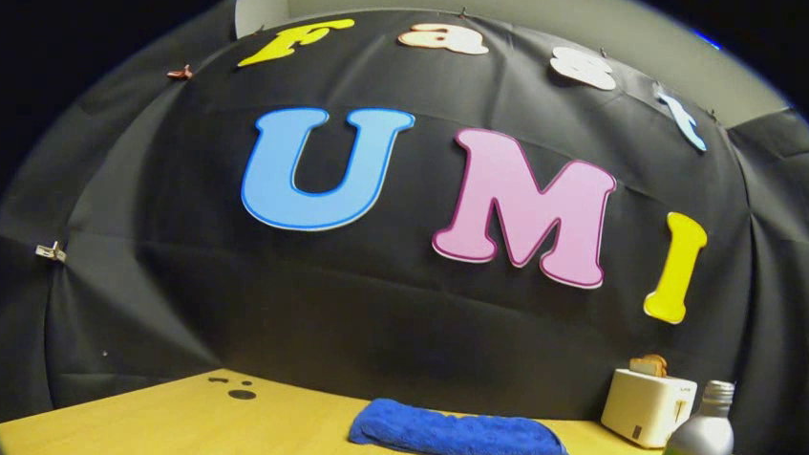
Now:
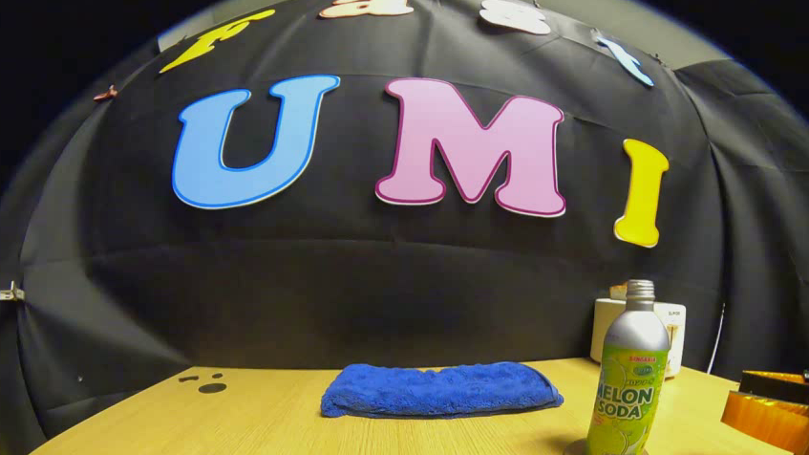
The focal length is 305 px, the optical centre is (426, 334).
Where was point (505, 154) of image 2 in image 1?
[556, 221]
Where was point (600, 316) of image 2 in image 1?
[617, 387]
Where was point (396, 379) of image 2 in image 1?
[421, 419]
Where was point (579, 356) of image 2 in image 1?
[589, 419]
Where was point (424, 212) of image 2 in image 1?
[473, 269]
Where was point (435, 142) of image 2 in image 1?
[493, 202]
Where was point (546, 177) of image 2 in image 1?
[590, 248]
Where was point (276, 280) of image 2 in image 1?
[324, 307]
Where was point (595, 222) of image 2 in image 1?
[628, 295]
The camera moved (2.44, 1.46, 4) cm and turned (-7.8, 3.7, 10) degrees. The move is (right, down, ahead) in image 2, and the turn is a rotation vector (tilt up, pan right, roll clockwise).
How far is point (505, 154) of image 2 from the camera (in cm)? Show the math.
Same point in image 1: (556, 221)
Lens distortion: too large to triangulate
Depth by eye ≈ 44.9 cm
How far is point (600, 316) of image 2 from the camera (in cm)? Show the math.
Same point in image 1: (617, 387)
Lens distortion: too large to triangulate
Depth by eye ≈ 56.6 cm
